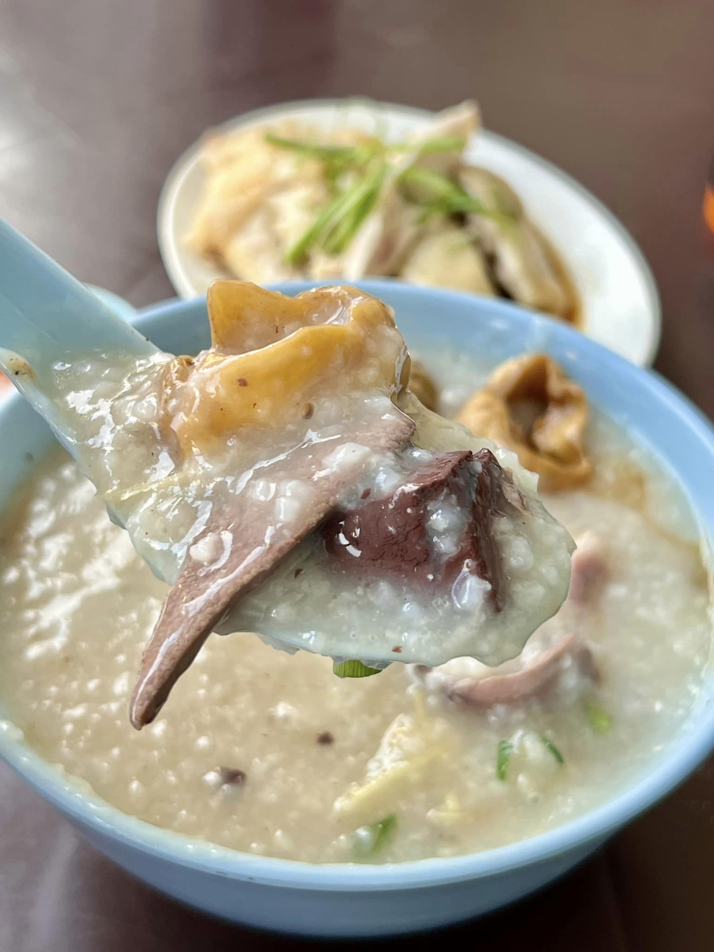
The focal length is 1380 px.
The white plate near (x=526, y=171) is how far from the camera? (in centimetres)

56.6

